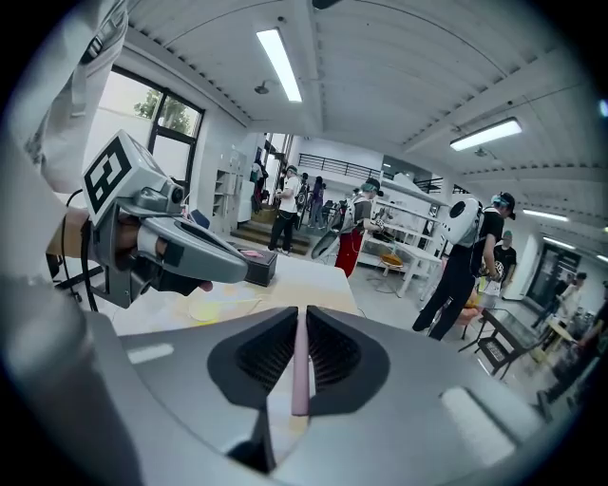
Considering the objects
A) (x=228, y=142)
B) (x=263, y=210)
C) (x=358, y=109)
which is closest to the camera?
(x=358, y=109)

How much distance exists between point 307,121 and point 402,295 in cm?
396.8

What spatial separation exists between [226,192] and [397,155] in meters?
3.904

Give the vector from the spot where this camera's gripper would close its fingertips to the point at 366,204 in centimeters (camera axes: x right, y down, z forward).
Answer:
(70.8, -43.8, 142.5)

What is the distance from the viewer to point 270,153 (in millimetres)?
4336

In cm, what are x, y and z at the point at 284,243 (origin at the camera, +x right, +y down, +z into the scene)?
(-39.3, 10.0, 282.3)

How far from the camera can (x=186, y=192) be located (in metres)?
2.339

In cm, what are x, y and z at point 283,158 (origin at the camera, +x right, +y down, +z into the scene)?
(-68.2, -264.6, 433.6)

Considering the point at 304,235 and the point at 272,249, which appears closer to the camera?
the point at 272,249

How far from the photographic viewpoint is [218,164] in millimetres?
2215

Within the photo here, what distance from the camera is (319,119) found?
2.236 metres

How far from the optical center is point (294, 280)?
614 millimetres

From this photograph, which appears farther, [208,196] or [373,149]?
[373,149]

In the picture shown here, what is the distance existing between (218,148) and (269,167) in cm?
250.1

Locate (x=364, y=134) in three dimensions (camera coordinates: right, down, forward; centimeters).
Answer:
(136.5, -237.6, 271.1)

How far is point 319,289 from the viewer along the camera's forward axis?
1.927ft

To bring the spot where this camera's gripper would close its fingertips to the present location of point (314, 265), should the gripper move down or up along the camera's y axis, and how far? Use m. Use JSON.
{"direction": "down", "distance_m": 0.098}

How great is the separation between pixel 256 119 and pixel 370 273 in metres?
4.499

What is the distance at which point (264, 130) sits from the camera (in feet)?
9.998

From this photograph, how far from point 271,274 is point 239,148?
3835 mm

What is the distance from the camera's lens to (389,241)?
8.971 ft

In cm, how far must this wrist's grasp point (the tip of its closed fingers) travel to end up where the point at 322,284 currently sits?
55.2

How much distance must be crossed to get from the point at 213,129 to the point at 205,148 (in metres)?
0.448

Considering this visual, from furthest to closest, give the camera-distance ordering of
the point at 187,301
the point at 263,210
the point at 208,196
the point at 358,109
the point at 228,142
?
the point at 263,210 > the point at 228,142 > the point at 208,196 > the point at 358,109 > the point at 187,301

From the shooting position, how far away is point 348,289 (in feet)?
2.065

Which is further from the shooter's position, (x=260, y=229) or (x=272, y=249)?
(x=260, y=229)

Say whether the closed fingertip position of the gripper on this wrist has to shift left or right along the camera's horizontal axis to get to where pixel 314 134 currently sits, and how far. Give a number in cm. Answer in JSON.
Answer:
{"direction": "right", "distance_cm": 25.3}
